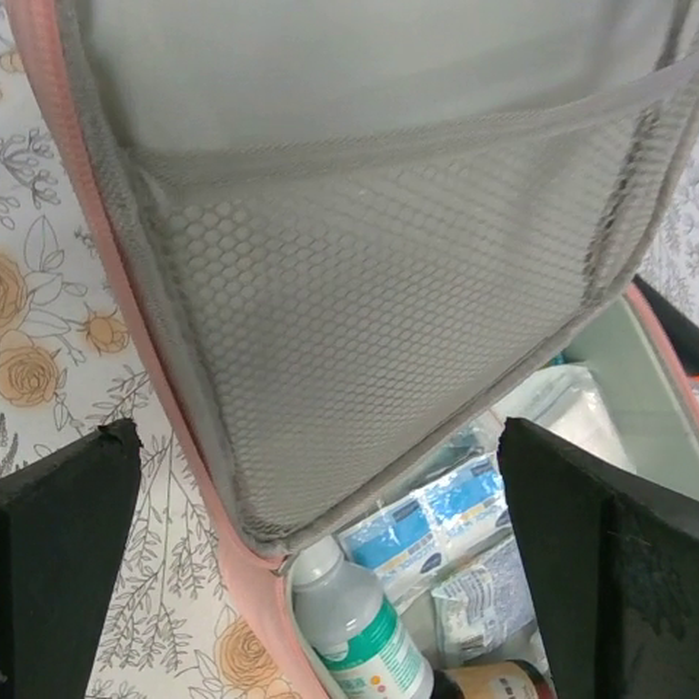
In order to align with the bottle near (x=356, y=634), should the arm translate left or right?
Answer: right
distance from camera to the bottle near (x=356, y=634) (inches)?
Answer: about 11.2 in
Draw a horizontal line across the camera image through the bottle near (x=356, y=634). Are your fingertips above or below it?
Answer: above
